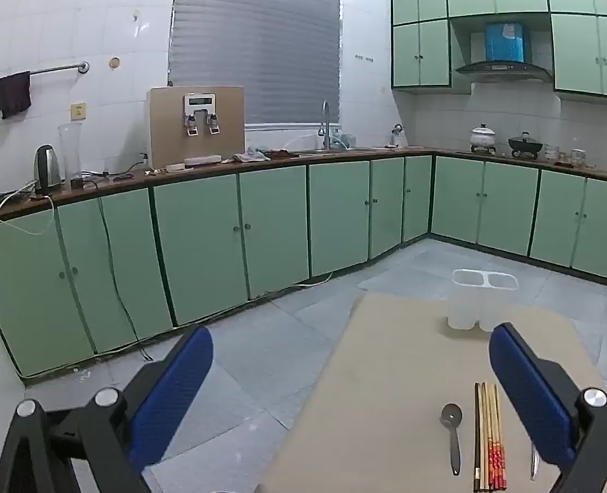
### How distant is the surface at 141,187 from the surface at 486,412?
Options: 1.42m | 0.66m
1.42m

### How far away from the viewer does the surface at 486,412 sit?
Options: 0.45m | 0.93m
0.45m

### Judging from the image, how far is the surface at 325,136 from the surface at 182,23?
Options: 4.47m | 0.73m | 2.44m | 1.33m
1.33m

